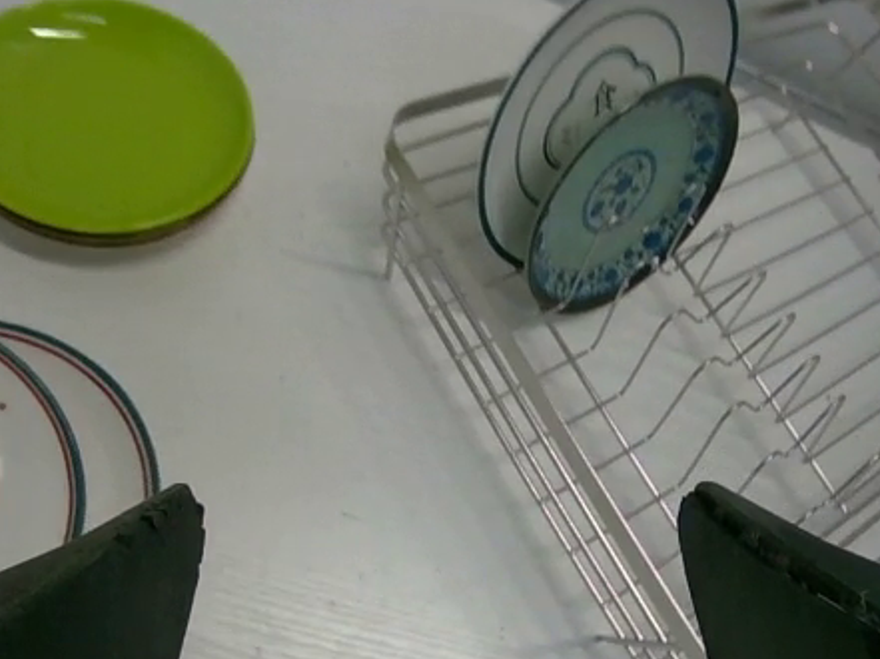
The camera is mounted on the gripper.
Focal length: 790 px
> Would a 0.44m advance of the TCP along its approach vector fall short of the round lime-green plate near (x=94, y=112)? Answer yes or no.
No
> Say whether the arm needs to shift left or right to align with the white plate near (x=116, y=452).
Left
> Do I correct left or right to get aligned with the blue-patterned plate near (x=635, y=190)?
Right
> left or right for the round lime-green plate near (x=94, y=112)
Left
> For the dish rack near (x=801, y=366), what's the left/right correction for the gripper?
0.238m right
